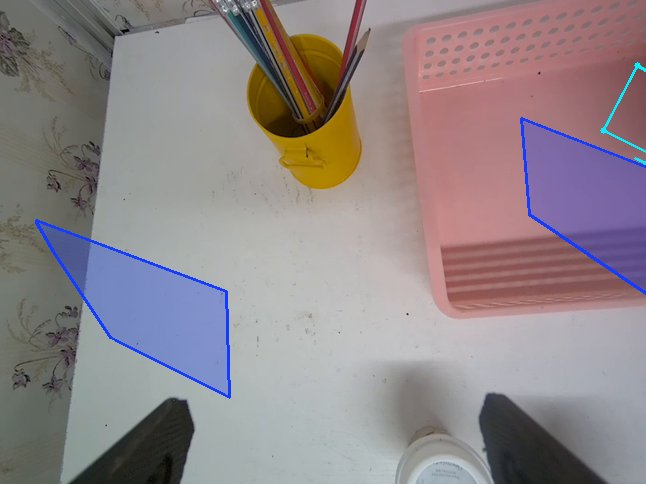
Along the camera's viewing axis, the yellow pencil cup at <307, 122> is 28.9 cm out.
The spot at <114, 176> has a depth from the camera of 42.4 cm.
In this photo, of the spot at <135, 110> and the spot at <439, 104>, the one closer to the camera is the spot at <439, 104>.
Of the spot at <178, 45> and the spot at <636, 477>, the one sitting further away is the spot at <178, 45>.
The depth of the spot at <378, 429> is 30.1 cm.
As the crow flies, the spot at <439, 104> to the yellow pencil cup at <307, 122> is 16.3 cm.
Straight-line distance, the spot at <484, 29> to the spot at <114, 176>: 46.4 cm.
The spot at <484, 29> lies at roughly 28.0 cm from the camera.
